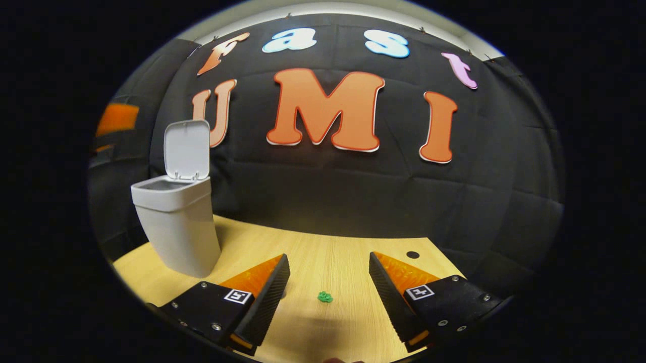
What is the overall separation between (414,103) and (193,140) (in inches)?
29.13

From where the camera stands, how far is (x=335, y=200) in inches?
22.84

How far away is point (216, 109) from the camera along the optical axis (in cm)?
46.5

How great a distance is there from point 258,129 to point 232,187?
0.29m

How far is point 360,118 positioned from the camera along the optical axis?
1.529ft

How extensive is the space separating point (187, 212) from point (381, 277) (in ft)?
1.26

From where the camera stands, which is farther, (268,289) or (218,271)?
(218,271)

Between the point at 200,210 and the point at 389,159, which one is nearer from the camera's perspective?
the point at 200,210

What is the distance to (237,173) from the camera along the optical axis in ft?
1.84

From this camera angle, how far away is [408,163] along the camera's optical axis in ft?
1.69

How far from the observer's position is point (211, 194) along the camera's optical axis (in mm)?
606

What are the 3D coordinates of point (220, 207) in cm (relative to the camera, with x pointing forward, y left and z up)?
(63.0, 47.6, -11.2)

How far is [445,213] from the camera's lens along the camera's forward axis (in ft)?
1.90

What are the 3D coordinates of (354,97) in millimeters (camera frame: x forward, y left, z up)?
(442, -97, 325)

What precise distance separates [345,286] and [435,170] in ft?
1.83

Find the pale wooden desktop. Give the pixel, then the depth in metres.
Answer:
(348, 252), 0.557 metres

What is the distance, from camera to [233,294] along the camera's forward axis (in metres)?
0.06

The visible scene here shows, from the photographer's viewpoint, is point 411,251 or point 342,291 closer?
point 342,291
